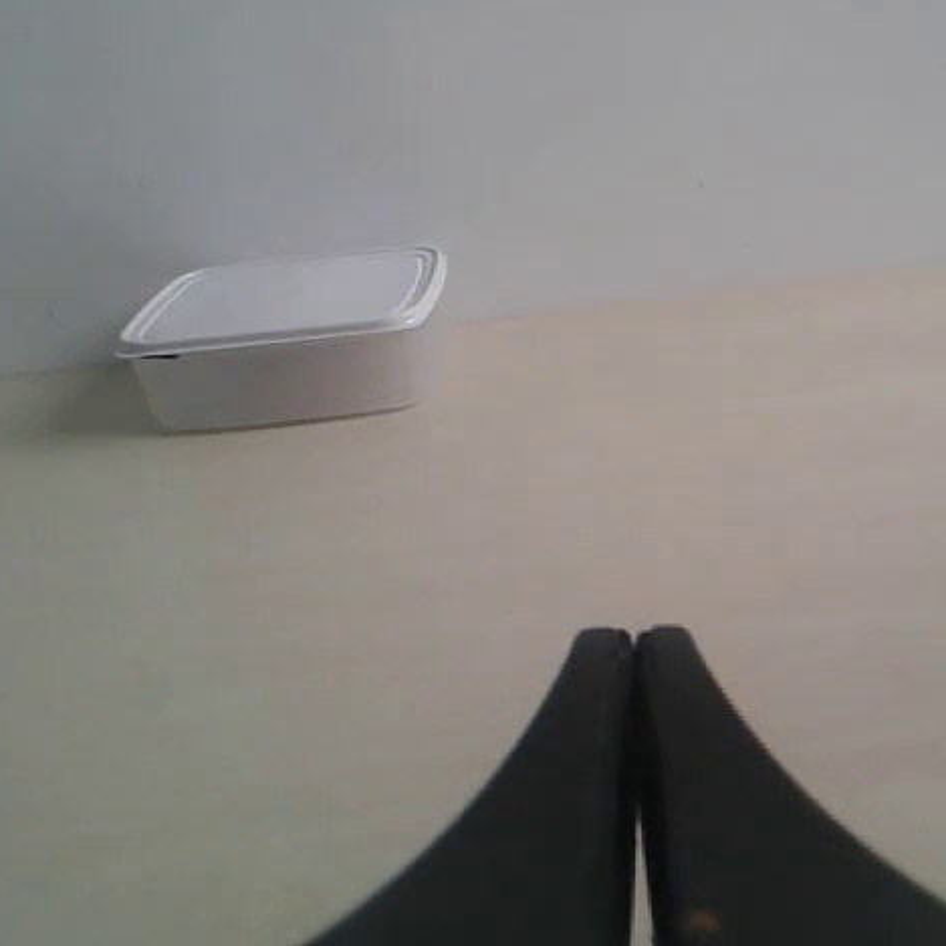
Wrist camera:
(1) Before I do anything, I need to know how wide the container is. Measure in mm. Answer in JSON.
Solution: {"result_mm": 183}
